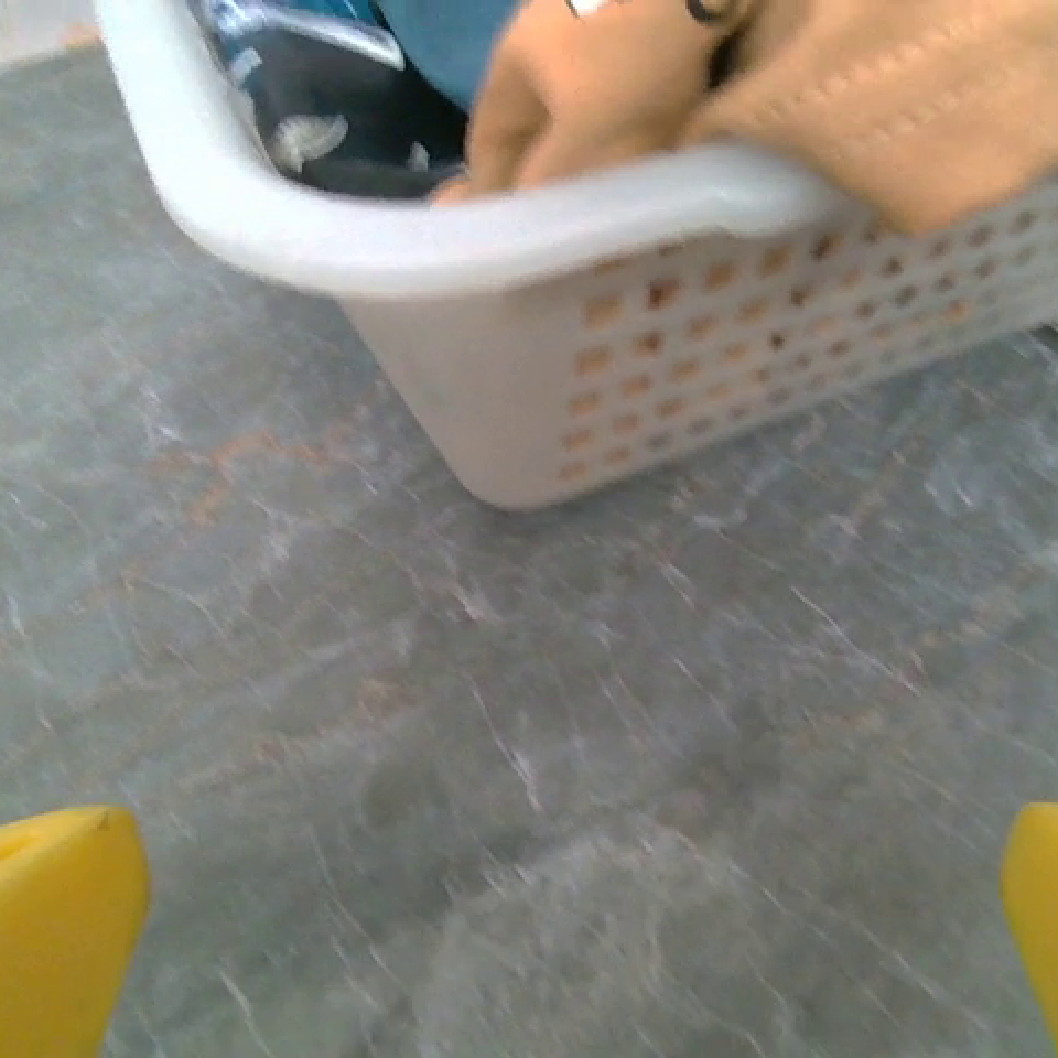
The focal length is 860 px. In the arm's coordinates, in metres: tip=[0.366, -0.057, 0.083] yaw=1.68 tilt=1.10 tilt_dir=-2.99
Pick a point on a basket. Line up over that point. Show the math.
Basket: at (578, 331)
Spot straight below the gripper: (604, 963)
Offset right in the picture ≈ 0.001 m
Offset up in the picture ≈ 0.076 m
Picture right, in the arm's axes = (cos(yaw), sin(yaw)) = (cos(1.68), sin(1.68)) = (-0.109, 0.994)
Picture up, in the arm's axes = (-sin(yaw), cos(yaw)) = (-0.994, -0.109)
Move = offset right × picture right + offset up × picture up = 0.001 × (-0.109, 0.994) + 0.076 × (-0.994, -0.109) = (-0.076, -0.007) m
Goal = tip + move = (0.366, -0.057) + (-0.076, -0.007) = (0.290, -0.064) m
Length of the move = √((-0.076)² + (-0.007)²) = 0.076 m
Lined up already (within 0.02 m)? 0.076 ≥ 0.02, so no
